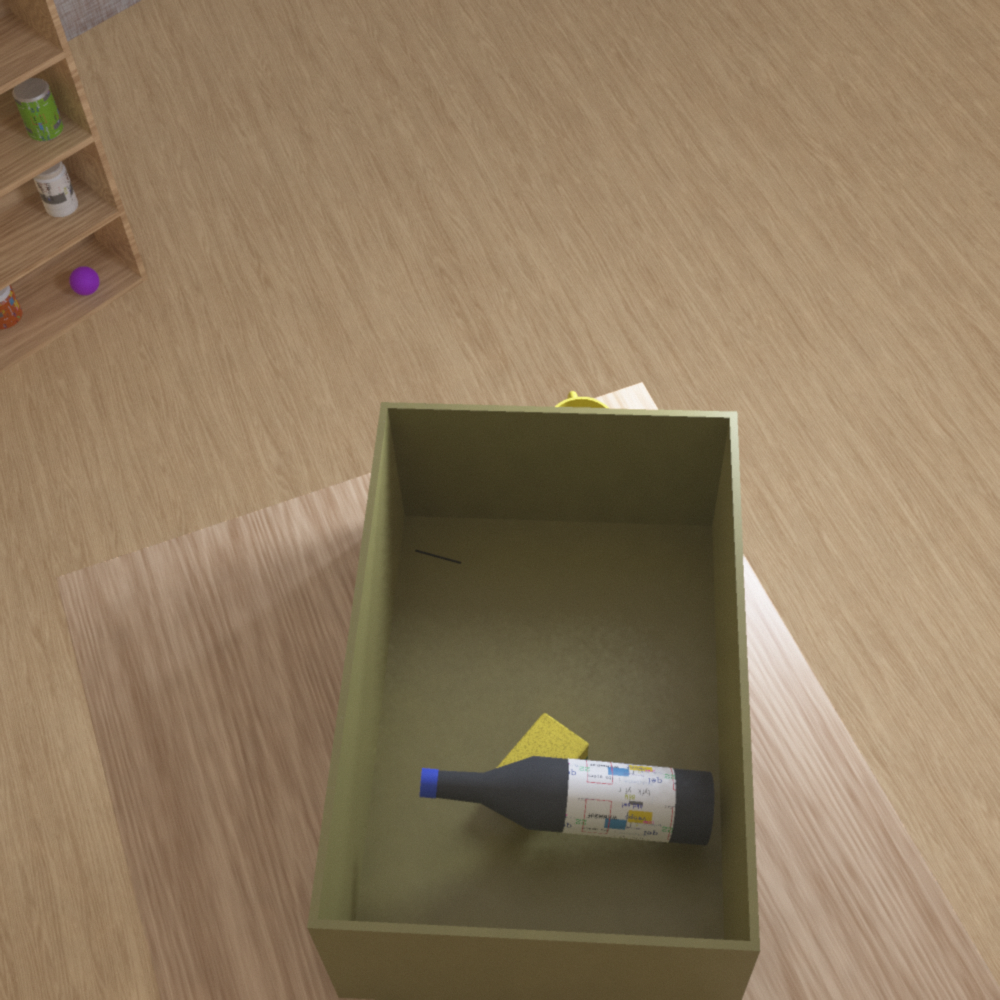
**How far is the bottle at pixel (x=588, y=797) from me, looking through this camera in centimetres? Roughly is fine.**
144 centimeters.

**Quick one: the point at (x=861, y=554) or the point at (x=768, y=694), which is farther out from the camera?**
The point at (x=861, y=554).

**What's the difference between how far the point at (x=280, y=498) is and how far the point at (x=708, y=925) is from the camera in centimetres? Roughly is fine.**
148 centimeters.

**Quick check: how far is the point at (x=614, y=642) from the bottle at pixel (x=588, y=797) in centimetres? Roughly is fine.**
26 centimeters.

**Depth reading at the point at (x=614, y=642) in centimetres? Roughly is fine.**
166 centimeters.

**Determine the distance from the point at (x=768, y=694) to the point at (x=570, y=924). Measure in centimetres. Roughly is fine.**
35 centimeters.

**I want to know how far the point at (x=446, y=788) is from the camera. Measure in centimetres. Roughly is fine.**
146 centimeters.

